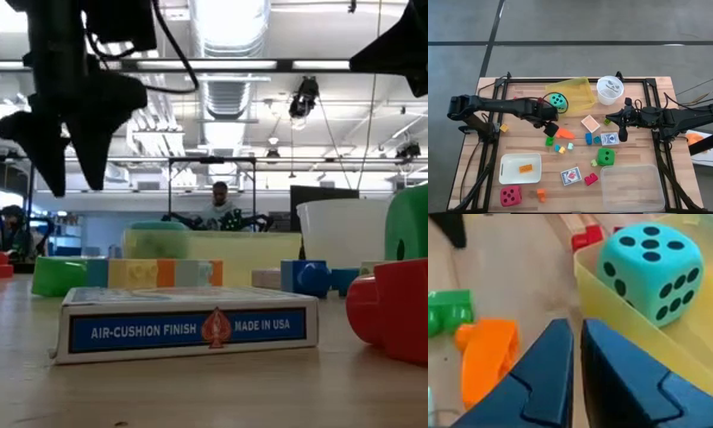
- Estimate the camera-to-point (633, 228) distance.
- 430 mm.
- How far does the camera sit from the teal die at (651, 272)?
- 387 mm.
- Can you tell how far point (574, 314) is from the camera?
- 459 mm.
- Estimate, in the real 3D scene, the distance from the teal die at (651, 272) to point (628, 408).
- 325 mm.
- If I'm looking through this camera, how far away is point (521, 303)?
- 471 mm.
